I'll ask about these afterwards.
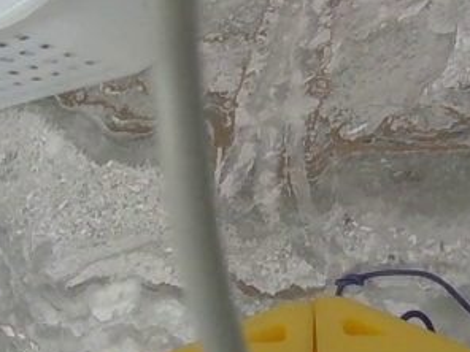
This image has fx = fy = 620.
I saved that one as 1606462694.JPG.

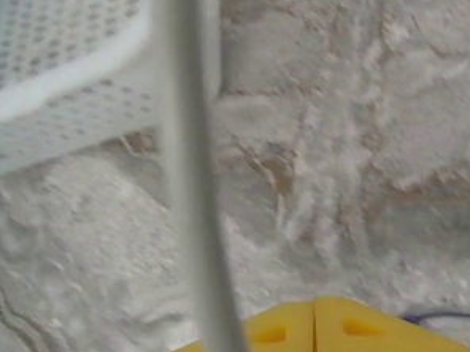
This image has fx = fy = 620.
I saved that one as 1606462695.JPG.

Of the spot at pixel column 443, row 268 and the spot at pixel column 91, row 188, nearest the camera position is the spot at pixel column 443, row 268.
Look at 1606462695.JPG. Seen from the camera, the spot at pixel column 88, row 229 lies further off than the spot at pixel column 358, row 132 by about 6.5 centimetres.
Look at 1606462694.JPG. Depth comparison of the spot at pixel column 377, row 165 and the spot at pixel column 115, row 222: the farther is the spot at pixel column 115, row 222.
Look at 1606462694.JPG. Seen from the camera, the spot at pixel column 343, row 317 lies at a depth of 8.6 centimetres.
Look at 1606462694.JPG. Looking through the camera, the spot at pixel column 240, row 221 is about 26.0 centimetres away.
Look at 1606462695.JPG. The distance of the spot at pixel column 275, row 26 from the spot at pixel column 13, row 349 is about 22.2 centimetres.
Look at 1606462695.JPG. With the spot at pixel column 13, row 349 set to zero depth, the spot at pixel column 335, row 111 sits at -4.9 centimetres.
